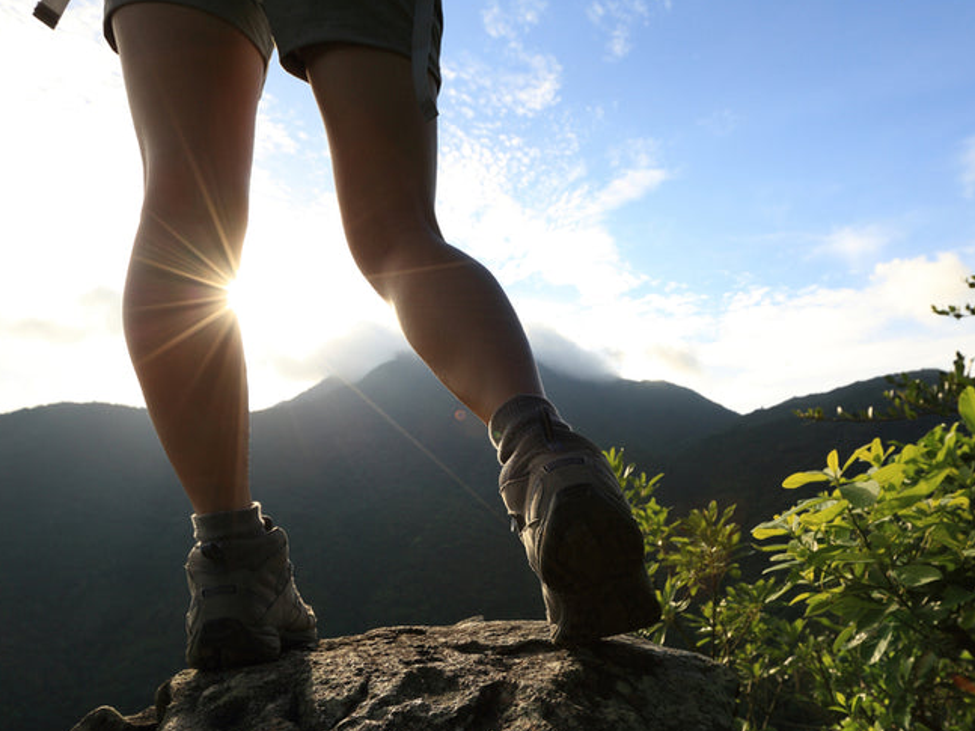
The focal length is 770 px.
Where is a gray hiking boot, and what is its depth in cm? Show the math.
Pixel: (573, 525)
Opposite edges: (516, 398), (618, 630)
Size in pixels = √((618 − 516)² + (630 − 398)²) = 253 px
True size ≈ 26.6 cm
Distance = focal length × true size / size in pixels = 770 × 26.6 / 253 = 81.0 cm
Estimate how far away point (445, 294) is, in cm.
87.7
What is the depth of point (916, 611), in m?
0.751
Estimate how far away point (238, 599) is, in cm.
94.3
